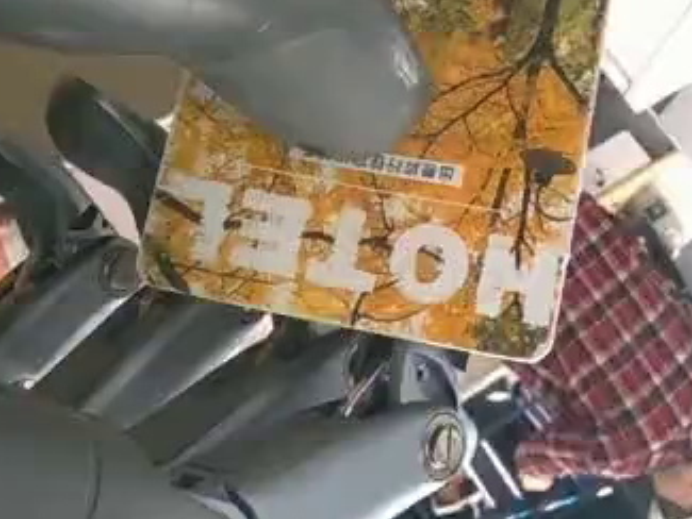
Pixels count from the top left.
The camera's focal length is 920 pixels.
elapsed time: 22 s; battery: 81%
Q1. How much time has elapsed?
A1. 22 seconds

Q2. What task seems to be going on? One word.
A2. Holding

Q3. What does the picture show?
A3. A grey robotic hand holds a hotel card with an autumn tree design, with a person in a red plaid shirt in the background.

Q4. Which is at less depth: the spot at pixel x=512, y=232 or the spot at pixel x=652, y=388? Answer in a sentence.
A4. The spot at pixel x=512, y=232 is nearer.

Q5. Estimate how far from the lens the card at x=495, y=67 is. Give it in mm. Answer in a sentence.
A5. The camera is 121 millimetres from the card at x=495, y=67.

